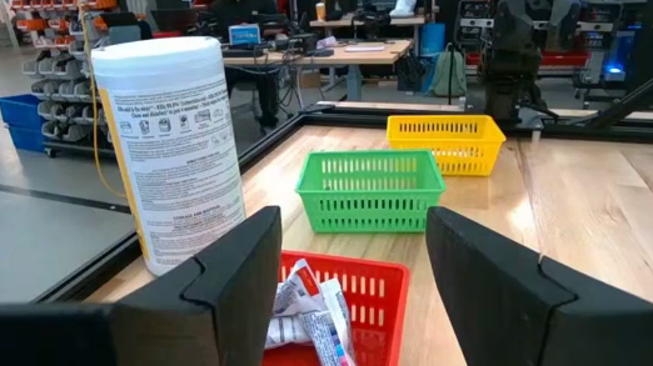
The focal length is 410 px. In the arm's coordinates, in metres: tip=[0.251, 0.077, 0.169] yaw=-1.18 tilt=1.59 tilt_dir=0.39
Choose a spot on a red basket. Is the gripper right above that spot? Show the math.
Red basket: pixel (373, 280)
Spot straight below the gripper: below the image
Error right in the image ≈ 0.023 m
Error up in the image ≈ 0.158 m
Image right, in the arm's axes = (cos(yaw), sin(yaw)) = (cos(-1.18), sin(-1.18)) = (0.381, -0.925)
Image up, in the arm's axes = (-sin(yaw), cos(yaw)) = (0.925, 0.381)
Move = error right × image right + error up × image up = 0.023 × (0.381, -0.925) + 0.158 × (0.925, 0.381) = (0.155, 0.039) m
New position = tip + move = (0.251, 0.077) + (0.155, 0.039) = (0.406, 0.116) m
Length of the move = √(0.155² + 0.039²) = 0.160 m
Lined up (within 0.02 m)? 0.160 ≥ 0.02, so no
